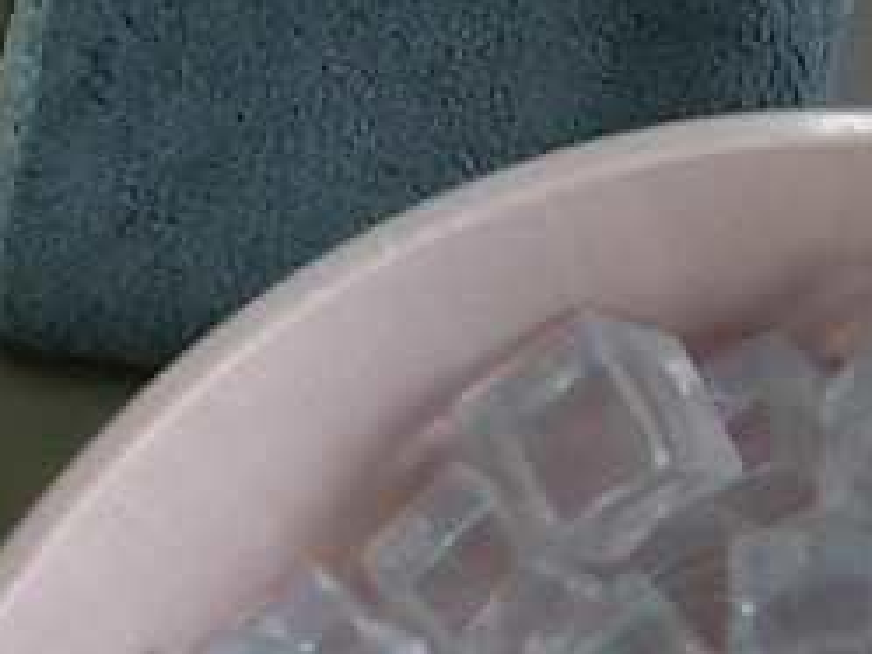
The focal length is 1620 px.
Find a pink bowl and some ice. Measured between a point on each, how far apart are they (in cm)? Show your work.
Pink bowl: at (260, 456), depth ≈ 17.7 cm
Ice: at (600, 431), depth ≈ 18.8 cm
Gap across the image ≈ 3.8 cm
Depth gap = 18.8 - 17.7 = 1.1 cm
Distance = sqrt(gap across the image^2 + depth gap^2) = sqrt(3.8^2 + 1.1^2) = 4.0 cm
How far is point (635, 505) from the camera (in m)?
0.184
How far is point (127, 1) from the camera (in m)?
0.241
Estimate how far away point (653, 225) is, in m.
0.172
